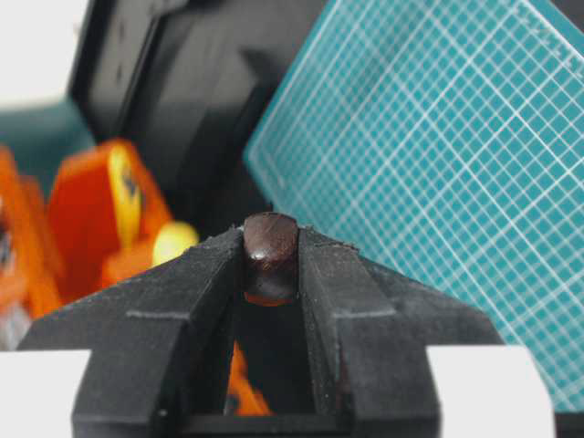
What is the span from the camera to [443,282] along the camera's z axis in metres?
0.430

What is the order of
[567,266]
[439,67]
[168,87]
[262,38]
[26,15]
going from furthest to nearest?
[26,15] → [168,87] → [262,38] → [439,67] → [567,266]

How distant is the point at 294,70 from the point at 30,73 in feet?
1.894

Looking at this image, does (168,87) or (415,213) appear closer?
(415,213)

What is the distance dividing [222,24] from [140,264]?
0.319 m

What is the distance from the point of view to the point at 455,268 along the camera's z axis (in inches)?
16.50

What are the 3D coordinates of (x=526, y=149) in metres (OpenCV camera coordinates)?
(0.155, -0.042, 0.367)

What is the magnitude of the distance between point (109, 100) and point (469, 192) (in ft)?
2.064

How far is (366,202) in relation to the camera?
1.573 ft

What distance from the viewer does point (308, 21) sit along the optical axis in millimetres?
514

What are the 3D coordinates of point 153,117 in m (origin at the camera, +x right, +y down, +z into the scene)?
(-0.167, -0.129, 0.761)

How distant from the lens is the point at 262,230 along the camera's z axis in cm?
15.4

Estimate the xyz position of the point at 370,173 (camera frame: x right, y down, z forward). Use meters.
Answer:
(0.072, -0.034, 0.472)

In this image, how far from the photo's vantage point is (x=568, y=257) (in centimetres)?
35.4

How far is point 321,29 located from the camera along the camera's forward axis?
49.9cm

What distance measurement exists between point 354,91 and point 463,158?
0.116 m

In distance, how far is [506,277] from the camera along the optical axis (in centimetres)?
38.8

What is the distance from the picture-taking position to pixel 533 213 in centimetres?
36.8

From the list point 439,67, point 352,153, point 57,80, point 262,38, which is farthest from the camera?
point 57,80

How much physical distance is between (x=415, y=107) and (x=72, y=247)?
32.2 cm

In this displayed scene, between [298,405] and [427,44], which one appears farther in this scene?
[298,405]

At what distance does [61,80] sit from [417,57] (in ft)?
2.357

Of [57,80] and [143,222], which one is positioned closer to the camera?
[143,222]
